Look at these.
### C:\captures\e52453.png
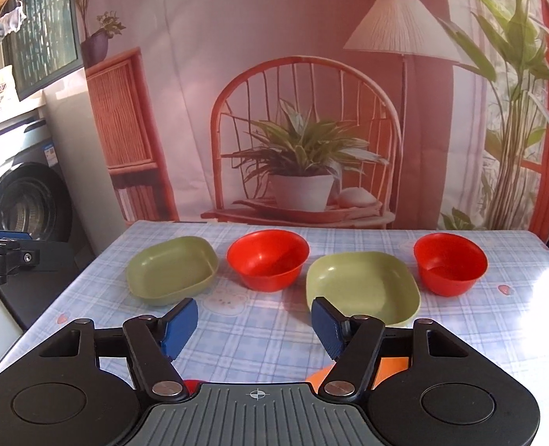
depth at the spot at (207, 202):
72.9 cm.
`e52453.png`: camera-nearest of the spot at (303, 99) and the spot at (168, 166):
The spot at (303, 99).
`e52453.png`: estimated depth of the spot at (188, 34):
51.2 cm.
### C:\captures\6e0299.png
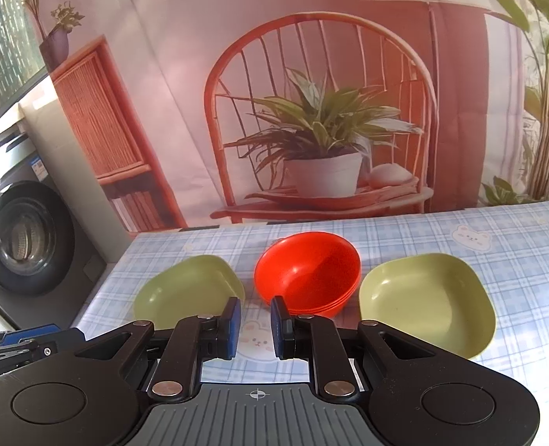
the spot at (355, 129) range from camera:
48.2 cm.
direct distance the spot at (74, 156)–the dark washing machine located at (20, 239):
45.1 cm.
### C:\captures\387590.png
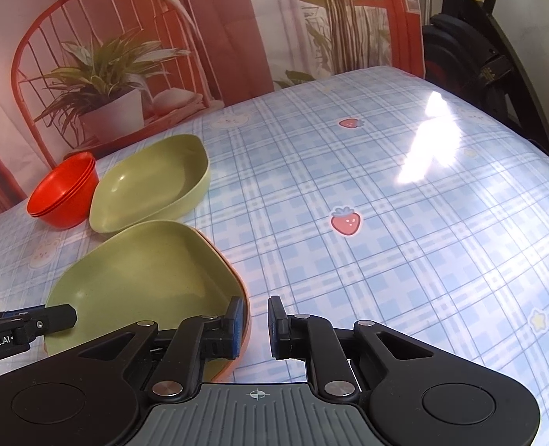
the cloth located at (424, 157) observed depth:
27.9 cm.
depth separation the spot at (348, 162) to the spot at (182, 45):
17.6 cm.
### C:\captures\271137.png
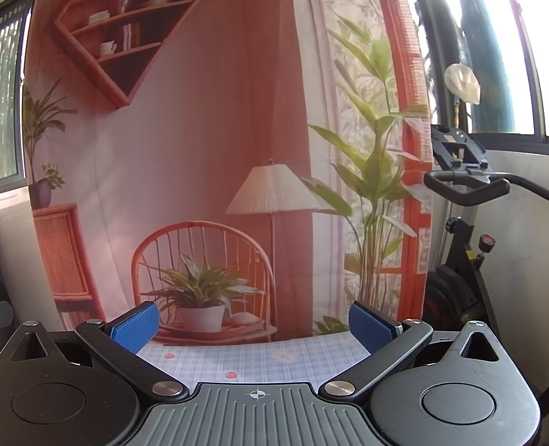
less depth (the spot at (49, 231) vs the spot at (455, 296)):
The spot at (49, 231).
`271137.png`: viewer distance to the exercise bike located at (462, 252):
82.0 cm.
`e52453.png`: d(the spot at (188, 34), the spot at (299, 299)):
56.5 cm.
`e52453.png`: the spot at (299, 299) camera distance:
40.2 cm.
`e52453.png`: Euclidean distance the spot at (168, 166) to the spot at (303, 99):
36.2 cm.
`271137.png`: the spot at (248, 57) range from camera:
68.0 cm.
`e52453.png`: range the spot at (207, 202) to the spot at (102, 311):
39.9 cm.
